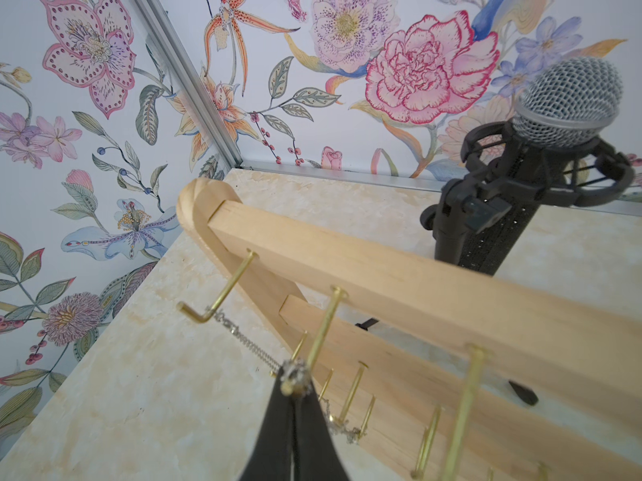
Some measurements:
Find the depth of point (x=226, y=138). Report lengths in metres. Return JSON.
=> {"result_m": 0.615}
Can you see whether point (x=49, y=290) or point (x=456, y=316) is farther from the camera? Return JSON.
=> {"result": "point (x=49, y=290)"}
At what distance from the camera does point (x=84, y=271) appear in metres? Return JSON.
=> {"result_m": 0.441}
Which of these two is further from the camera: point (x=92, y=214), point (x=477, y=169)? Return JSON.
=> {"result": "point (x=92, y=214)"}
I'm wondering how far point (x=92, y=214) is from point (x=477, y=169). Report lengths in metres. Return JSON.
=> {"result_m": 0.565}
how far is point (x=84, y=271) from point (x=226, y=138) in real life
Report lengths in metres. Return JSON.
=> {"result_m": 0.384}
